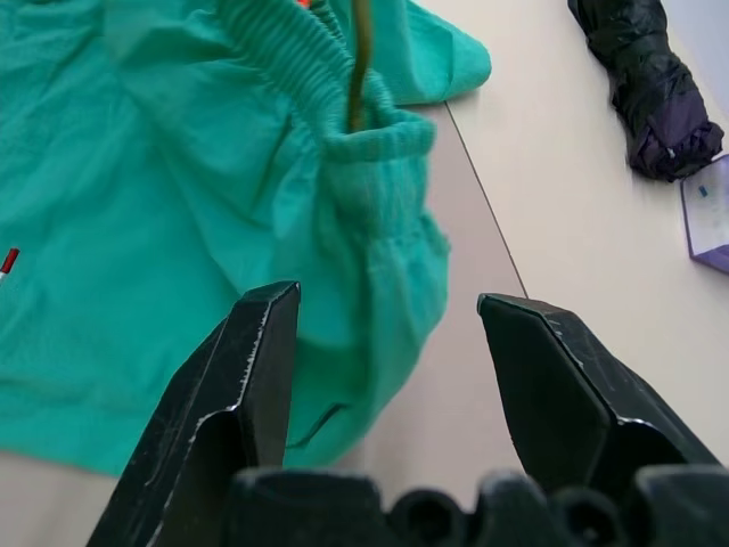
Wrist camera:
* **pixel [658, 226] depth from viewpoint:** 402 mm.
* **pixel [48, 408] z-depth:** 181 mm.
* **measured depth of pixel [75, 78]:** 231 mm.
